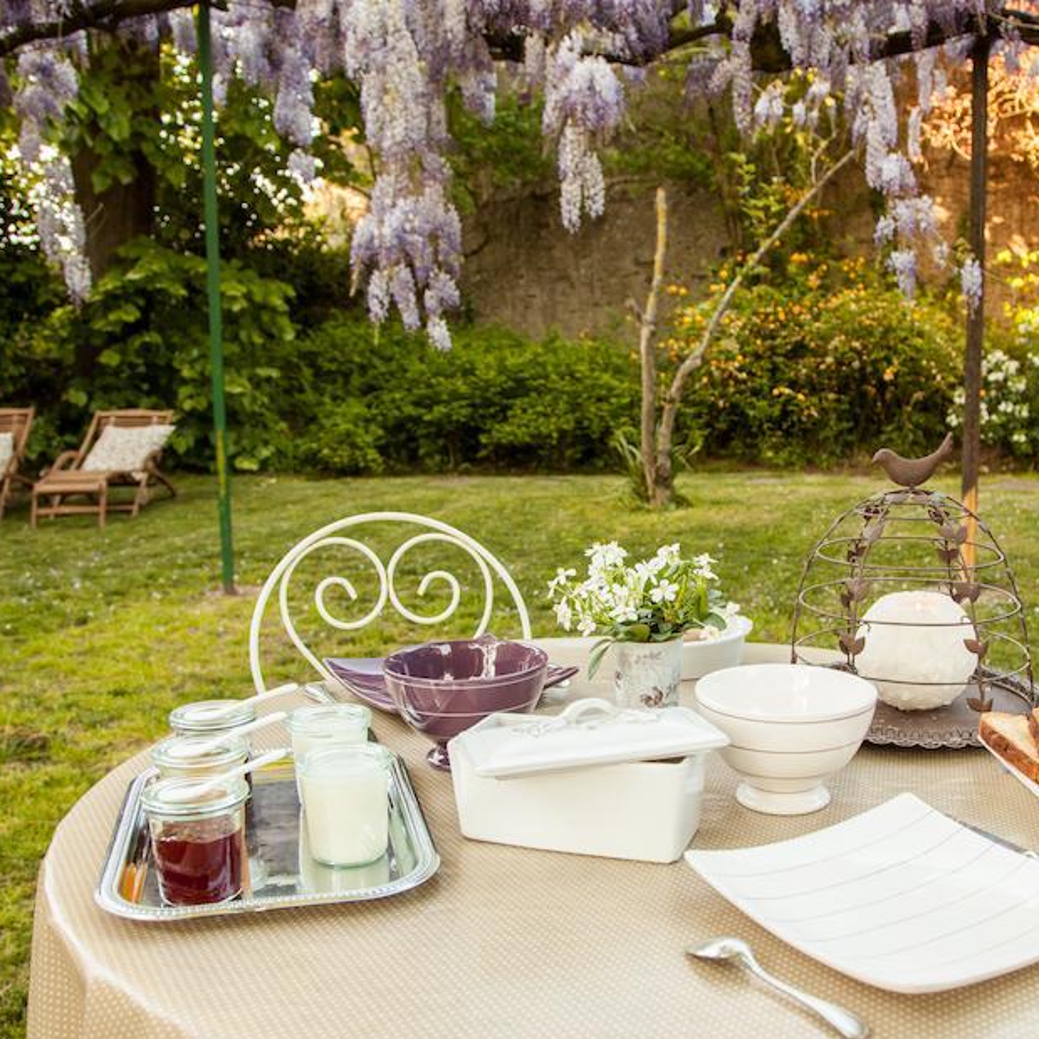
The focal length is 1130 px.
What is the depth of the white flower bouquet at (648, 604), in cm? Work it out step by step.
Edge pixels: (554, 619), (716, 567)
Physical size ≈ 20.3 cm
Size in the image = √((716 − 554)² + (619 − 567)²) = 170 px
Distance from the camera = focal length × physical size ÷ size in the image = 1130 × 20.3 ÷ 170 = 134.9 cm
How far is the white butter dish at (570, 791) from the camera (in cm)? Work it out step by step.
Edge pixels: (449, 767), (704, 787)
Physical size ≈ 24.0 cm
Size in the image = √((704 − 449)² + (787 − 767)²) = 256 px
Distance from the camera = focal length × physical size ÷ size in the image = 1130 × 24.0 ÷ 256 = 105.9 cm
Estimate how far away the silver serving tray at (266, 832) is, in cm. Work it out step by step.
Edge pixels: (102, 865), (435, 843)
Physical size ≈ 30.6 cm
Size in the image = √((435 − 102)² + (865 − 843)²) = 334 px
Distance from the camera = focal length × physical size ÷ size in the image = 1130 × 30.6 ÷ 334 = 103.5 cm
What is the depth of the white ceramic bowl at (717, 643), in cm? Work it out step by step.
Edge pixels: (681, 666), (753, 627)
Physical size ≈ 11.5 cm
Size in the image = √((753 − 681)² + (666 − 627)²) = 82 px
Distance from the camera = focal length × physical size ÷ size in the image = 1130 × 11.5 ÷ 82 = 158.5 cm
